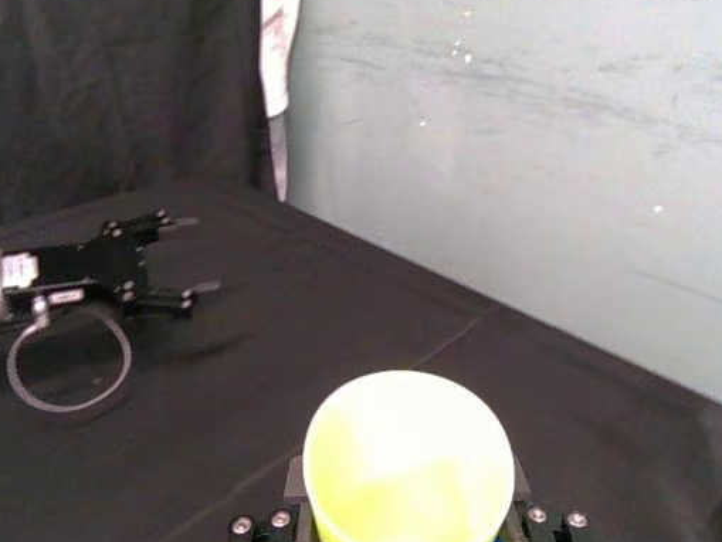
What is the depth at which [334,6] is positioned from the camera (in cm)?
101.1

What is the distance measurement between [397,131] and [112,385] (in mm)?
674

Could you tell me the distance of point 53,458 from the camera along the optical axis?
15.83 inches

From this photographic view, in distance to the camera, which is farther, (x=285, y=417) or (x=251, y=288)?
(x=251, y=288)

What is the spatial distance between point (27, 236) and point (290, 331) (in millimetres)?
424

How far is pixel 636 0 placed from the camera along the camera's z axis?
0.64m

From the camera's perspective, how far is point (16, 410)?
0.45 metres

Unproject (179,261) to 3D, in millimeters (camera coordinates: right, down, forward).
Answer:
(-216, -10, 668)

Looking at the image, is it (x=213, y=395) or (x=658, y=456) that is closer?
(x=658, y=456)

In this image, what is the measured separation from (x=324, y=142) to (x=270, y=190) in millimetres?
175

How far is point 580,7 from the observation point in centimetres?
68.9

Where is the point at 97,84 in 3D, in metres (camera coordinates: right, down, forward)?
(-0.365, -0.257, 0.789)

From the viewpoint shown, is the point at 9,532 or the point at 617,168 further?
the point at 617,168

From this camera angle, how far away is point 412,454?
17.9 cm

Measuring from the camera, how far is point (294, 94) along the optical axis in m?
1.18

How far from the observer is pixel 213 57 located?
86.6 centimetres

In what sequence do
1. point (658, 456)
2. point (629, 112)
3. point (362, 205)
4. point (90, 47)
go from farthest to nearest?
point (362, 205), point (90, 47), point (629, 112), point (658, 456)

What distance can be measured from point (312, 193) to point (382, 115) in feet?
0.97

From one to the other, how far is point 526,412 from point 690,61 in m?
0.45

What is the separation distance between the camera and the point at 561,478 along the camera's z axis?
1.250 feet

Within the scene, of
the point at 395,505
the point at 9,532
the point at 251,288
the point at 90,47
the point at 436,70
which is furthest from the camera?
the point at 436,70

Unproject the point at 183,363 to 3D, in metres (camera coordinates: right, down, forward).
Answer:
(-0.159, 0.084, 0.499)

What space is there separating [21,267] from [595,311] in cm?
70.3
